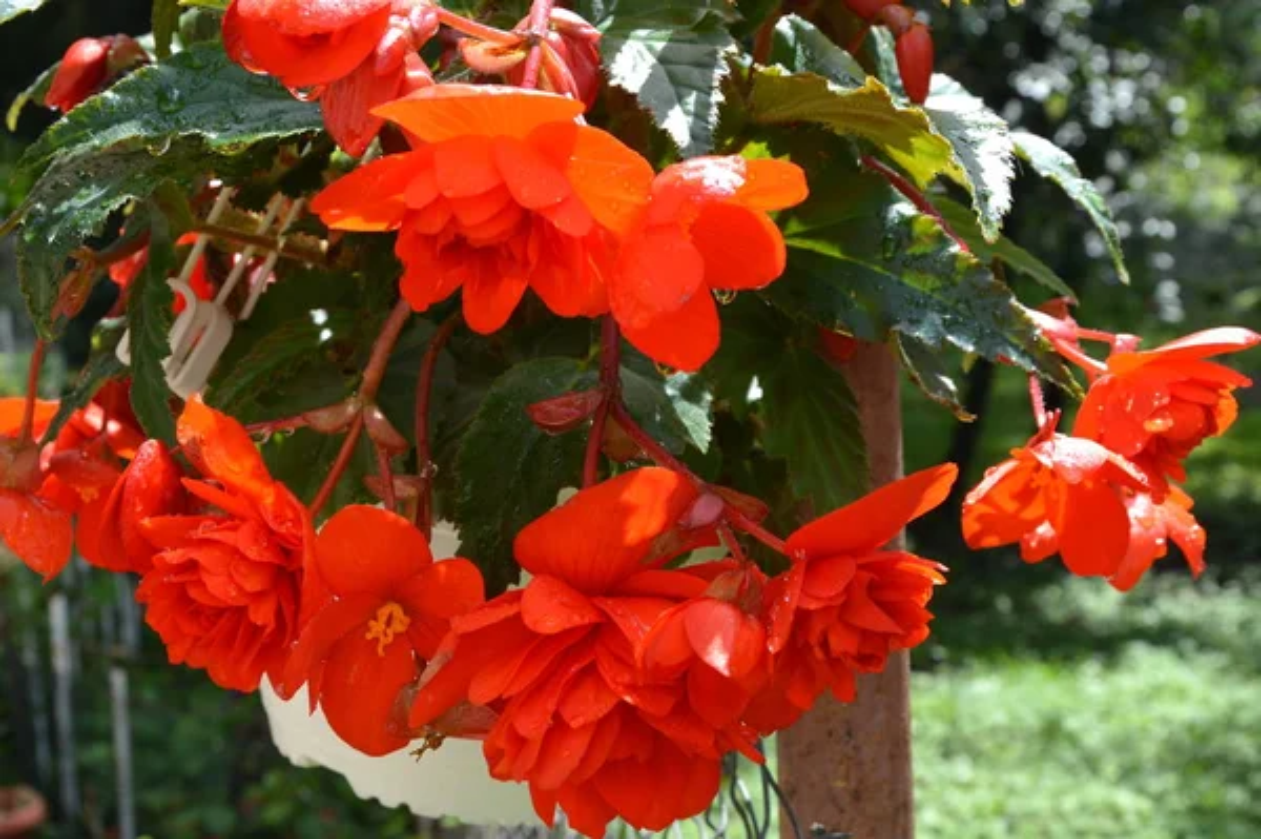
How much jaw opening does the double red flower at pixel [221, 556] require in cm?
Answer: 7.5 cm
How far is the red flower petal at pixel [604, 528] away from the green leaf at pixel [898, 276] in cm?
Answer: 23.7 cm
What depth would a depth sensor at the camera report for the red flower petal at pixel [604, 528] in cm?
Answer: 94.4 cm
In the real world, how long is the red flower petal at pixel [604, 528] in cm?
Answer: 7.7 cm
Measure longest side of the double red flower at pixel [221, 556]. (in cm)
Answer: 12.6 cm
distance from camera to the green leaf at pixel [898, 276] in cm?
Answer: 109.8 cm
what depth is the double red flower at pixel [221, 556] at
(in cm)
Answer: 98.0 cm
